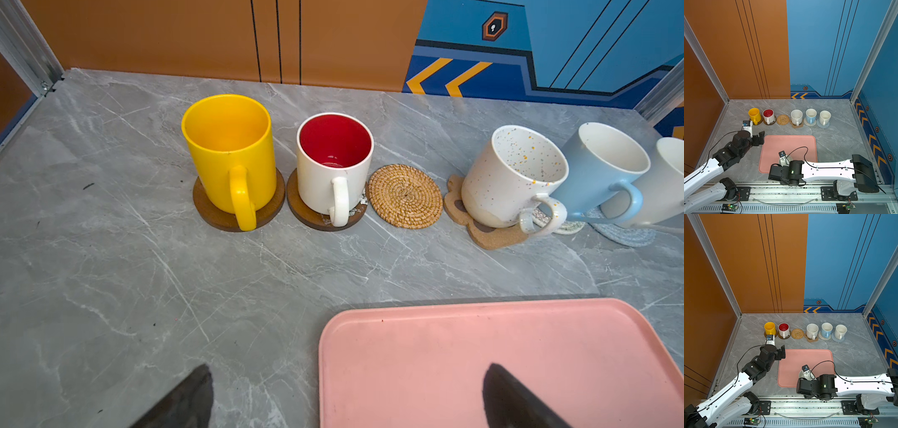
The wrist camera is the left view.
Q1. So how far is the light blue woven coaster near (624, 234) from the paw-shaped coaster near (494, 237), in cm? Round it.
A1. 21 centimetres

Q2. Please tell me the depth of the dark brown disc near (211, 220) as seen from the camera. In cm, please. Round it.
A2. 33 centimetres

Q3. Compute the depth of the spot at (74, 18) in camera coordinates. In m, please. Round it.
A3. 0.44 metres

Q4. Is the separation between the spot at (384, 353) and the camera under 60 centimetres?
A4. Yep

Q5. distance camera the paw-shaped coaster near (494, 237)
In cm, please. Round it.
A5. 37 centimetres

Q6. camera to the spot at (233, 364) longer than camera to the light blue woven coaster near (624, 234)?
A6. Nope

